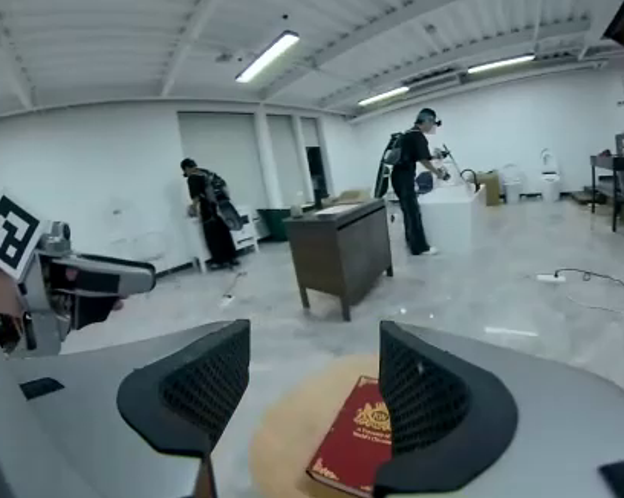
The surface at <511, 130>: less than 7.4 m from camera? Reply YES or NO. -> YES.
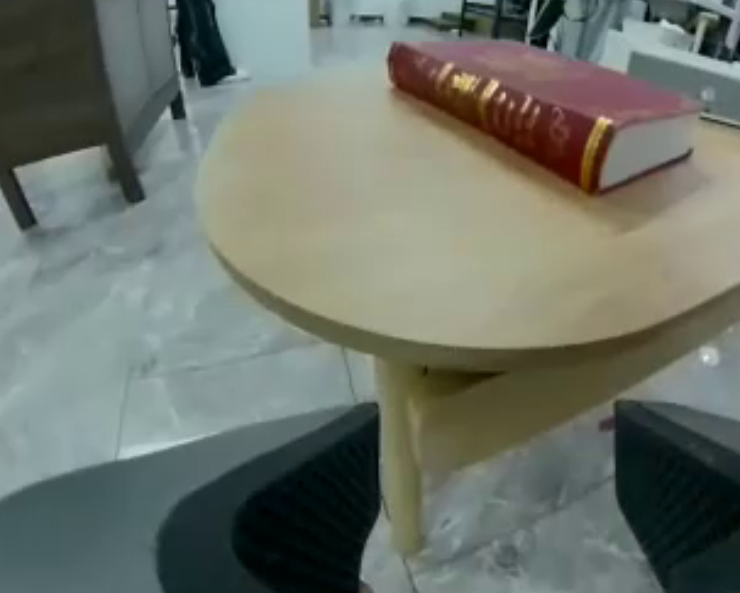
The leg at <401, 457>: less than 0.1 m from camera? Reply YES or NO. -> NO.
